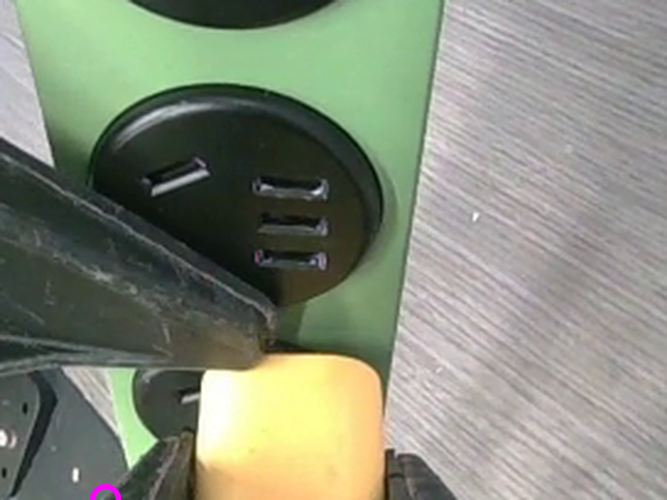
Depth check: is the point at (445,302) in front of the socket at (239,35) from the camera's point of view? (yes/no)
No.
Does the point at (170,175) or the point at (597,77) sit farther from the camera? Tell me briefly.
The point at (597,77) sits farther back.
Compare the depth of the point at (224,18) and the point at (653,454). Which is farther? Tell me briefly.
The point at (653,454) is deeper.
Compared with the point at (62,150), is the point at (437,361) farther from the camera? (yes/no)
Yes.
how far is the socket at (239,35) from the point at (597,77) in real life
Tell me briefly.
That's roughly 19.2 cm.
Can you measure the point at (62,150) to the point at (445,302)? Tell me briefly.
Straight line: 20.3 cm.
